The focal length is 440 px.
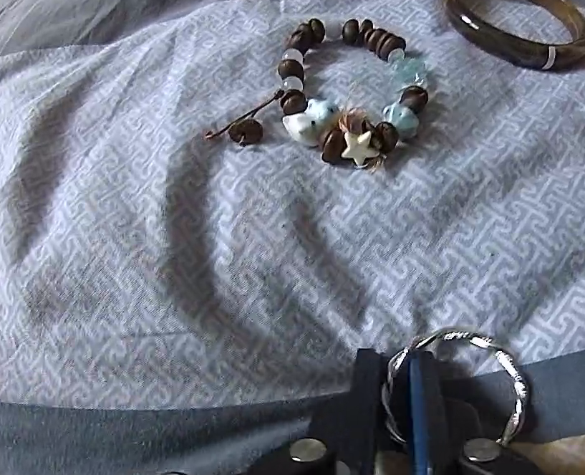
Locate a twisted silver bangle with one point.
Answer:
(495, 345)

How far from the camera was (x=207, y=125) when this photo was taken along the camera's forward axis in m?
0.15

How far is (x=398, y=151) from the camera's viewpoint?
13.2 centimetres

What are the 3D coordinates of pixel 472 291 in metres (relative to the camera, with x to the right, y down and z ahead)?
(0.046, 0.014, 0.106)

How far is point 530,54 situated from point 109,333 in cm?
18.3

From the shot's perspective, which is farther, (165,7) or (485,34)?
(165,7)

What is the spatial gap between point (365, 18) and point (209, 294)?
13.7 centimetres

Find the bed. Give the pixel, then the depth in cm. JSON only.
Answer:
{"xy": [97, 208], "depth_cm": 13.5}

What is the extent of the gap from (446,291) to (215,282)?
61mm

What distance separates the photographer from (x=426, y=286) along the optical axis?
0.359 ft

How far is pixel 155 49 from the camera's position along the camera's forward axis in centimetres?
18.1

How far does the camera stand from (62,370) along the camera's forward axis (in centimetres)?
11.0

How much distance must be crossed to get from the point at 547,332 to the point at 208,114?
12.7 cm

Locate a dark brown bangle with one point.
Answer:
[518, 18]

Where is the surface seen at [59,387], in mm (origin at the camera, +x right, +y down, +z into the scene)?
(-68, 40, 107)

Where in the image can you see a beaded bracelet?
(349, 89)

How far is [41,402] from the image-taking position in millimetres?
105

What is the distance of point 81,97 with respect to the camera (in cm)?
17.0

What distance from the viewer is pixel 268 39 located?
17.1cm

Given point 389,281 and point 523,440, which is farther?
point 389,281

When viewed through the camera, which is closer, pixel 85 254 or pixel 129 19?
pixel 85 254
